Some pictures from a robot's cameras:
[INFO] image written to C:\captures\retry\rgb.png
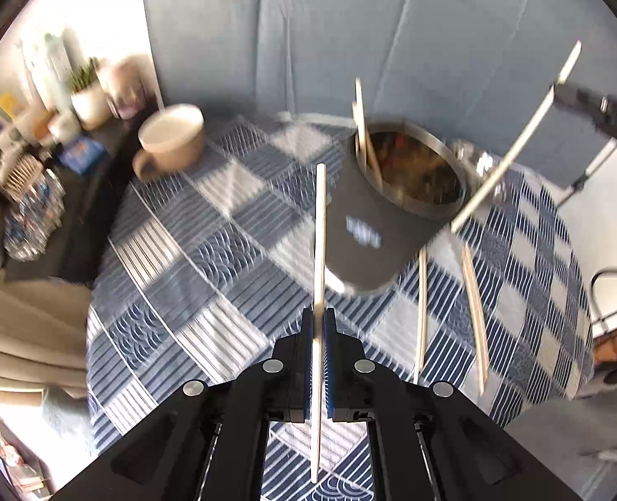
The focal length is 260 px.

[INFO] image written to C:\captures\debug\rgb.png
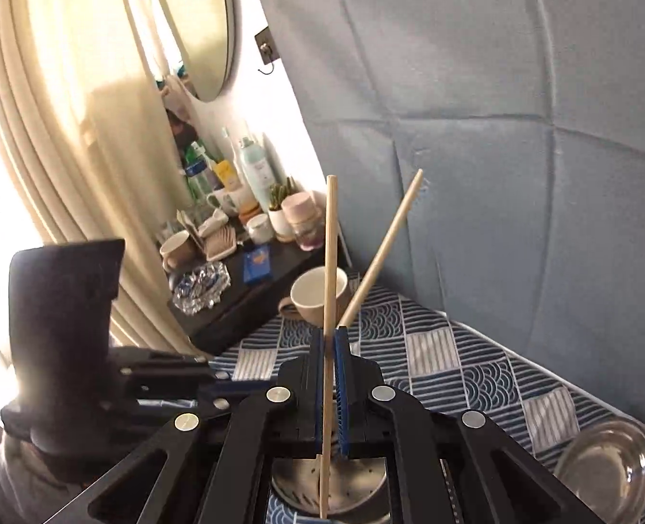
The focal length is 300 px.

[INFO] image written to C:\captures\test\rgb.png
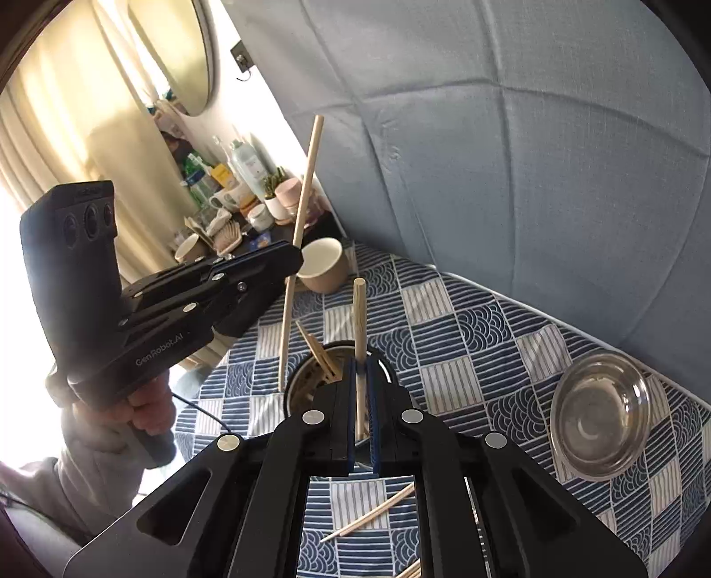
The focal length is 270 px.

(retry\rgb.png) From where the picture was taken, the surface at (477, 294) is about twelve inches away.
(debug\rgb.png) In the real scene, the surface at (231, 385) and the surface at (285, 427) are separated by four inches, point to point.
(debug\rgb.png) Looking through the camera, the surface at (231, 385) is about six inches away.
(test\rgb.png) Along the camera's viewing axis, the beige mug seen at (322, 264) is twenty inches out.
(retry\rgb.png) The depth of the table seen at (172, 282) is eleven inches.
